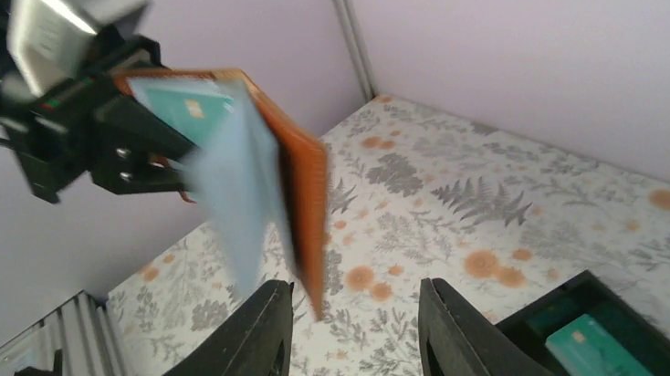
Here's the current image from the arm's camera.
The teal credit card at pixel x=591, y=353 is at a depth of 15.6 inches.
The teal credit card at pixel x=591, y=353 is positioned to the gripper's right.
